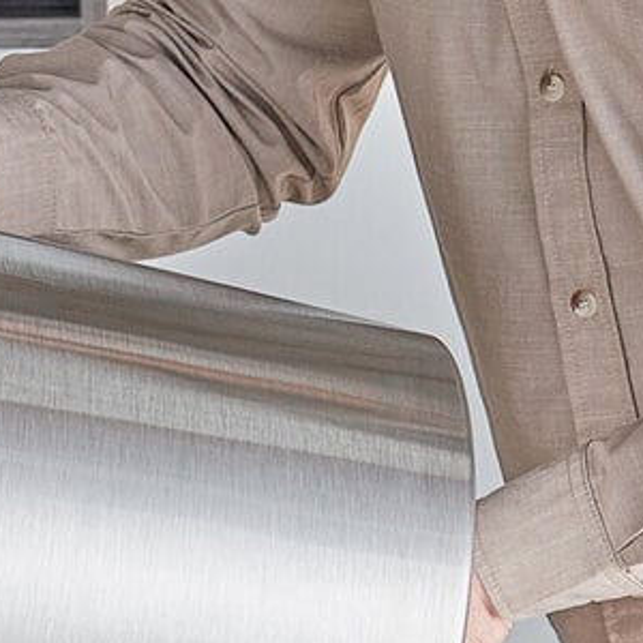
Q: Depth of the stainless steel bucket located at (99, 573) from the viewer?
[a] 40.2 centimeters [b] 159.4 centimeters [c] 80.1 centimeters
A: b
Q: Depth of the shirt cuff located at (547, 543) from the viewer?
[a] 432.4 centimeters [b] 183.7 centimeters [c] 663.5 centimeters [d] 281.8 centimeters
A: b
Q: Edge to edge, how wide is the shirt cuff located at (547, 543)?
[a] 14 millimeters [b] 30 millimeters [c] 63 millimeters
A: c
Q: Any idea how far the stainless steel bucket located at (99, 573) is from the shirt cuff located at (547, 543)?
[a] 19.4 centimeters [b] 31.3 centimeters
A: b
